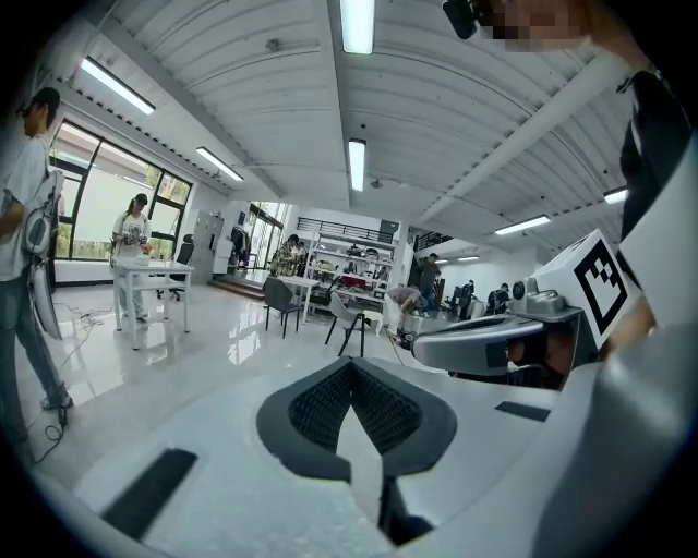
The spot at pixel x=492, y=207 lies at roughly two hundred fifty centimetres from the camera.
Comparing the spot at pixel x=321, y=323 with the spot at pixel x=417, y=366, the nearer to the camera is the spot at pixel x=417, y=366.
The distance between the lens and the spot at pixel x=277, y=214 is four hundred eighty-seven centimetres.
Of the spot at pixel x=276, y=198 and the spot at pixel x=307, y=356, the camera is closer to the spot at pixel x=307, y=356.
